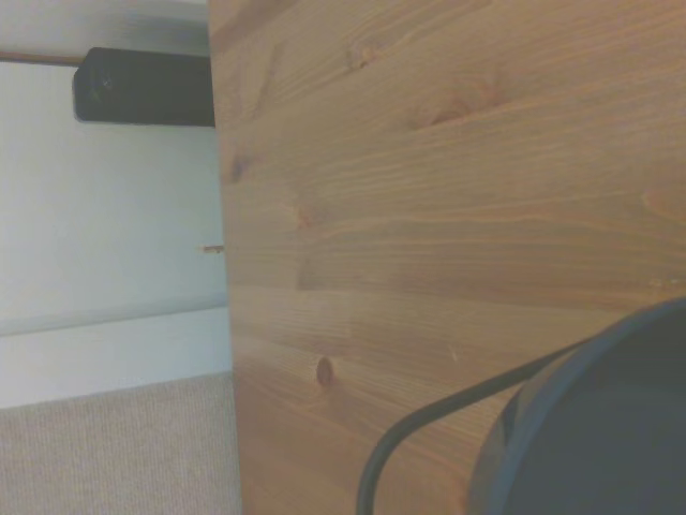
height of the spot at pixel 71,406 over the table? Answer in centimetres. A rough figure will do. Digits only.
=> 14
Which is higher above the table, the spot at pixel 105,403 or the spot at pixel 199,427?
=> spot at pixel 105,403
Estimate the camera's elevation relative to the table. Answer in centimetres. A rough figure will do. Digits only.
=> 23
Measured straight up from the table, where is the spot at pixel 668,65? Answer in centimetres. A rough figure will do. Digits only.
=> 0
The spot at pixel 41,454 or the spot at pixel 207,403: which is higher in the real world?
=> spot at pixel 41,454
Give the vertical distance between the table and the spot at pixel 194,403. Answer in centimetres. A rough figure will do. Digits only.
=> 3
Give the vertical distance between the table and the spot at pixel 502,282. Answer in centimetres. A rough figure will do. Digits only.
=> 0
